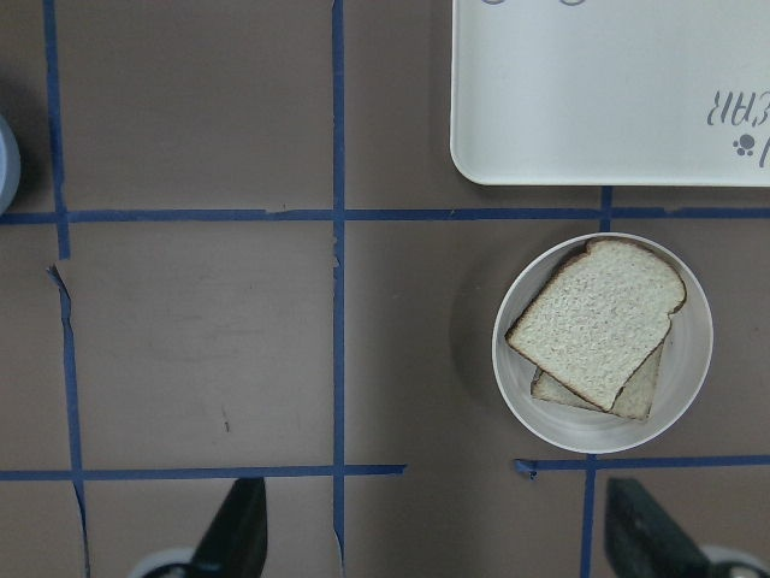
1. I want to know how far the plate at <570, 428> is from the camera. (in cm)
Roughly 51 cm.
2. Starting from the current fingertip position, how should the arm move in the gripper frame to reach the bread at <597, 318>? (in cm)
17 cm right, 0 cm up, 32 cm forward.
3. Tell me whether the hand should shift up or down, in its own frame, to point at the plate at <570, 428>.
Down.
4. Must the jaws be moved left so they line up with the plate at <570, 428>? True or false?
False.
